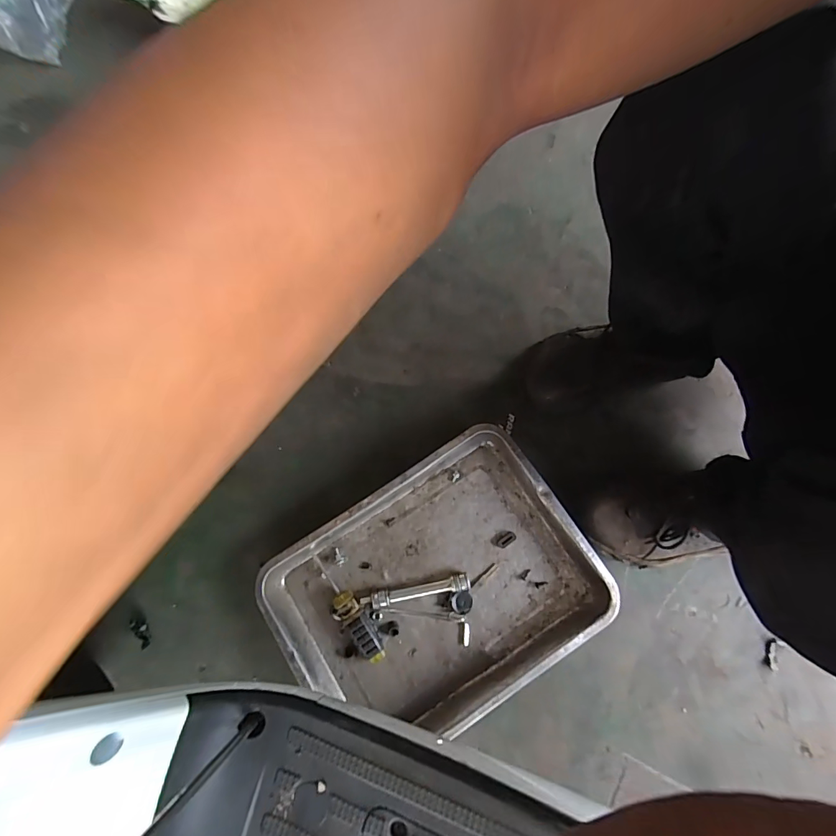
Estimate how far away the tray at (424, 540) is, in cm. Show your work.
Endpoints: (306, 687), (567, 512)
Physical span ~ 41.4 cm
Apparent span = sqrt((567 - 306)**2 + (687 - 512)**2) = 314 px
Focal length ~ 420 px
Depth = focal length * physical span / apparent span = 420 * 41.4 / 314 = 55.4 cm
